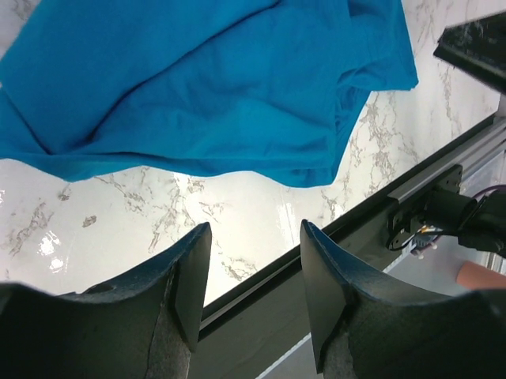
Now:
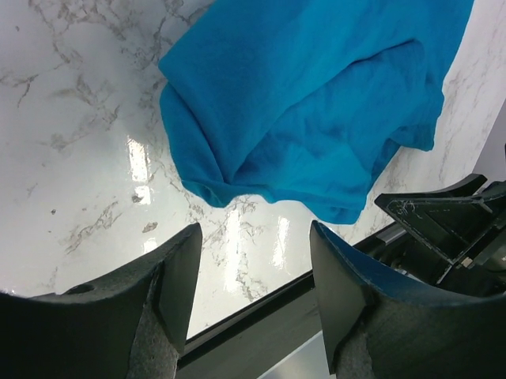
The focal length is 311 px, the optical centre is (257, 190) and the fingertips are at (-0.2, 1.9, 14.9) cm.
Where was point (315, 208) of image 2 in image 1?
[273, 174]
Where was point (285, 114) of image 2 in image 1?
[150, 82]
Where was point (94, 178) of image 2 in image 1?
[12, 185]
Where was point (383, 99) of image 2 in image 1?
[301, 45]
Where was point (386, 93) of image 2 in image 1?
[302, 38]
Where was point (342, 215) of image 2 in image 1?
[311, 176]
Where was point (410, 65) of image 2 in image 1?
[322, 1]
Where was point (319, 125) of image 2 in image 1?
[212, 87]
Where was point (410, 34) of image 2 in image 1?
out of view
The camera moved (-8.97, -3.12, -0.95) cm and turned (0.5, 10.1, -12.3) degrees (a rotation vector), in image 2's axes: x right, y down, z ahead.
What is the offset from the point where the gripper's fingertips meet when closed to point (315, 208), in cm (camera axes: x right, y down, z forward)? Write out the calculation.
Same point in image 1: (273, 174)
Lens distortion: small
Without the rotation = (273, 174) rotated by (-0.5, -10.1, 12.3) degrees = (221, 175)
Parallax in x = 221 − 315 = -94 px
Pixels from centre = 221 − 257 = -36 px
Depth = (focal length × move right − pixels from centre × move ahead) / parallax = (311 × (-8.97) − (-36) × (-0.95)) / (-94) = (-2789.67 − 34.2) / (-94) = -2823.87 / (-94) = 30.0 cm
Right of the camera = (x − centre x) × depth / focal length = (315 − 257) × 30.0 / 311 = 5.6 cm
Down from the camera = (y − centre y) × depth / focal length = (208 − 190) × 30.0 / 311 = 1.7 cm
Offset = (right, down, depth) − fingertips = (5.6, 1.7, 30.0) − (-0.2, 1.9, 14.9) = (5.8, -0.2, 15.1) cm
Would the fingertips close on that exact spot? no
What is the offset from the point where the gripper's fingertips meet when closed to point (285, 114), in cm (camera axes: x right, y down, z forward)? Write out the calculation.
Same point in image 1: (150, 82)
Lens distortion: small
Without the rotation = (150, 82) rotated by (-0.5, -10.1, 12.3) degrees = (113, 49)
Parallax in x = 113 − 285 = -172 px
Pixels from centre = 113 − 257 = -144 px
Depth = (focal length × move right − pixels from centre × move ahead) / parallax = (311 × (-8.97) − (-144) × (-0.95)) / (-172) = (-2789.67 − 136.8) / (-172) = -2926.47 / (-172) = 17.0 cm
Right of the camera = (x − centre x) × depth / focal length = (285 − 257) × 17.0 / 311 = 1.5 cm
Down from the camera = (y − centre y) × depth / focal length = (114 − 190) × 17.0 / 311 = -4.2 cm
Offset = (right, down, depth) − fingertips = (1.5, -4.2, 17.0) − (-0.2, 1.9, 14.9) = (1.7, -6.1, 2.1) cm
Would the fingertips close on that exact spot? no
